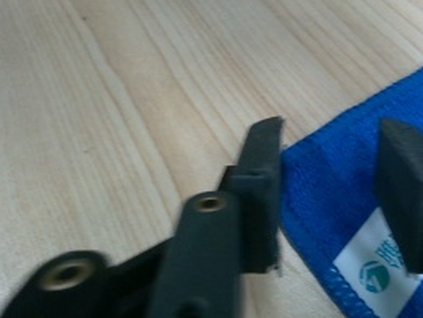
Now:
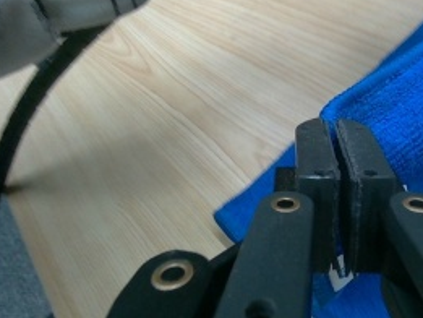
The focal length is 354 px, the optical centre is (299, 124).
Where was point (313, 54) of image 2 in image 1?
[386, 29]
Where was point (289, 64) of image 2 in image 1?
[338, 36]
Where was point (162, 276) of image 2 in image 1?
on the gripper
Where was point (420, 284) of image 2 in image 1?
on the gripper
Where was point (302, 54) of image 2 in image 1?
[365, 23]
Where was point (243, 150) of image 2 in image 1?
hidden
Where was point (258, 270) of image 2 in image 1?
on the gripper
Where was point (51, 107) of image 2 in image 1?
out of view
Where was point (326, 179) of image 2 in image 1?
on the gripper
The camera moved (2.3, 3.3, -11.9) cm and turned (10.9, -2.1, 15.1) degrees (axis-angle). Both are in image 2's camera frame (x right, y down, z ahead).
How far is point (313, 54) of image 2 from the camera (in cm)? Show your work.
Same point in image 1: (386, 29)
Lens distortion: small
Corrected for the turn = (386, 29) rotated by (-10.9, 2.1, -15.1) degrees = (378, 77)
Parallax in x = 378 - 313 = 65 px
Pixels from centre = 378 - 299 = 79 px
Depth = (focal length * move right - pixels from centre * move ahead) / parallax = (354 * 2.3 - 79 * (-11.9)) / 65 = (814.2 - (-940.1)) / 65 = 1754.3 / 65 = 27.0 cm
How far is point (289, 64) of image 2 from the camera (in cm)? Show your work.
Same point in image 1: (338, 36)
Lens distortion: small
Corrected for the turn = (338, 36) rotated by (-10.9, 2.1, -15.1) degrees = (335, 96)
Parallax in x = 335 - 289 = 46 px
Pixels from centre = 335 - 299 = 36 px
Depth = (focal length * move right - pixels from centre * move ahead) / parallax = (354 * 2.3 - 36 * (-11.9)) / 46 = (814.2 - (-428.4)) / 46 = 1242.6 / 46 = 27.0 cm
